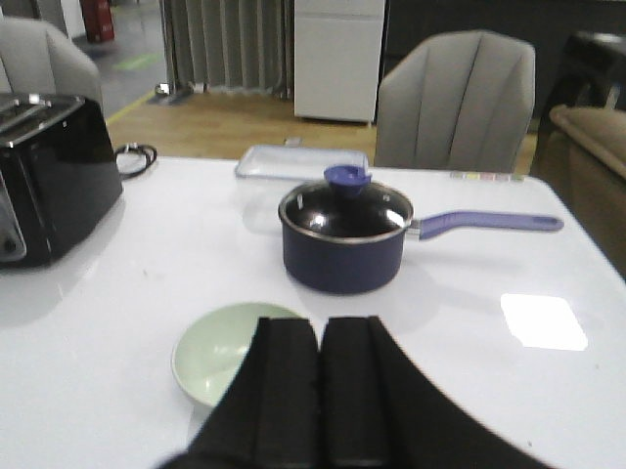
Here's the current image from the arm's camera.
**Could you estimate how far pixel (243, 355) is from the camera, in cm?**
52.0 cm

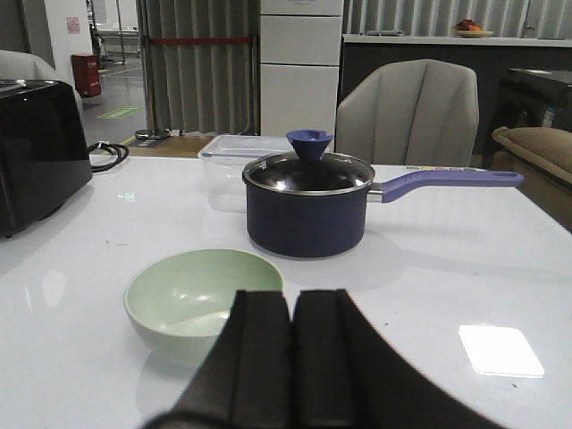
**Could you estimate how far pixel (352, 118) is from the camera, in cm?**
159.7 cm

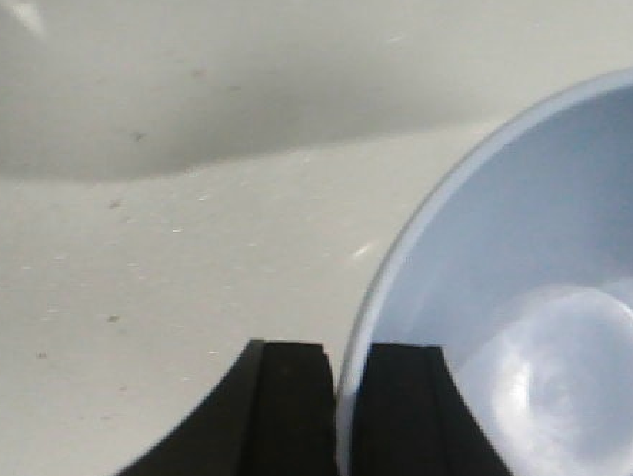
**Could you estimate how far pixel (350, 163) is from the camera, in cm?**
24.0 cm

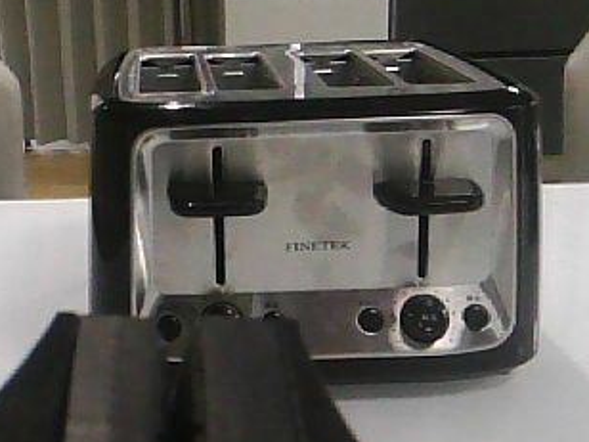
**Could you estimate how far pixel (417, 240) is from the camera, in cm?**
54.0 cm

